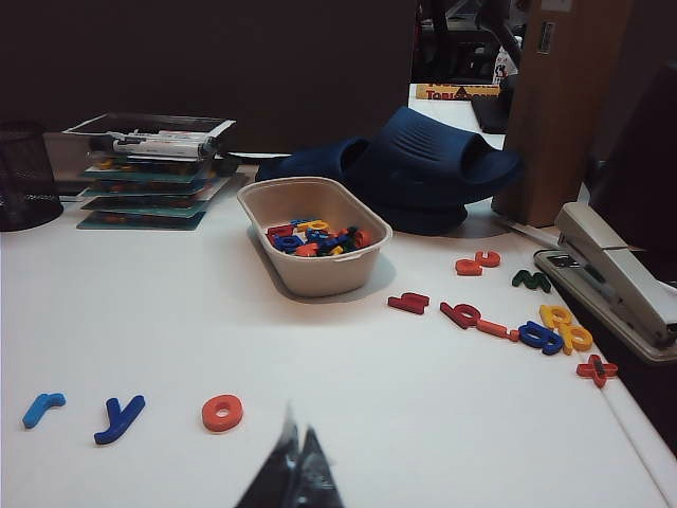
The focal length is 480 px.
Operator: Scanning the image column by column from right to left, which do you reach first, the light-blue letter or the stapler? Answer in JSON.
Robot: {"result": "the stapler"}
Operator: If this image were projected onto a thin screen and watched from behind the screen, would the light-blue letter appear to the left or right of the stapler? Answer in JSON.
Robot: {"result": "right"}
